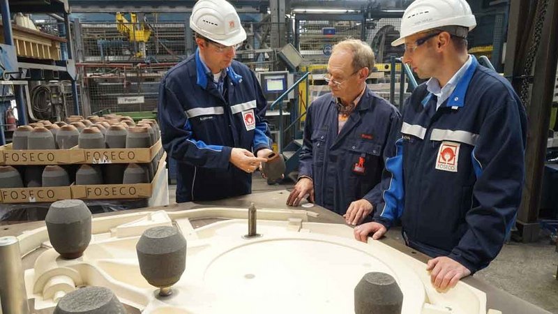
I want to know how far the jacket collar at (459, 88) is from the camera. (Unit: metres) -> Somewhere near 1.59m.
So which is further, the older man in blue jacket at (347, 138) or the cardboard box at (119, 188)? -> The farther one is the cardboard box.
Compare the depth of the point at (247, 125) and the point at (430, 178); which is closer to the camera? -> I'd say the point at (430, 178).
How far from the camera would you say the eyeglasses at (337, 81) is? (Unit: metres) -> It's roughly 2.10m from the lens.
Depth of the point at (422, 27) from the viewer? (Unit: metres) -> The depth is 1.61m.
